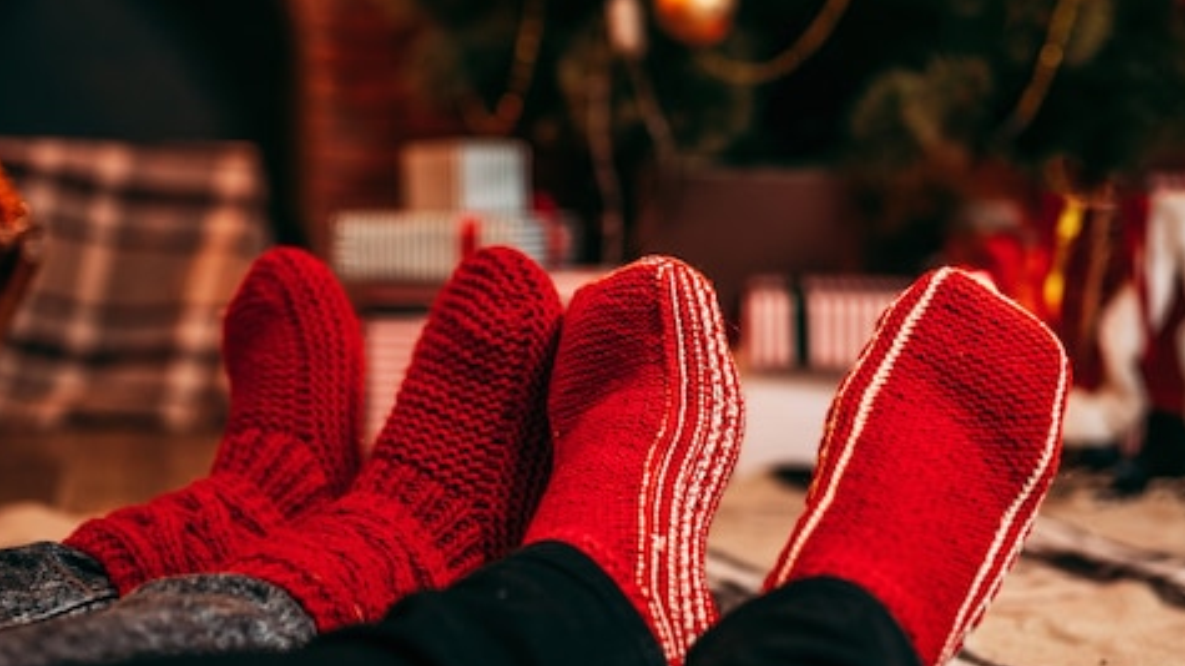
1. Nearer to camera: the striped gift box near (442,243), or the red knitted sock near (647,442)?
red knitted sock
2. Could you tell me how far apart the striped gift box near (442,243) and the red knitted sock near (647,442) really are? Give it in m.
1.05
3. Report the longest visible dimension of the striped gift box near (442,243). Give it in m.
0.27
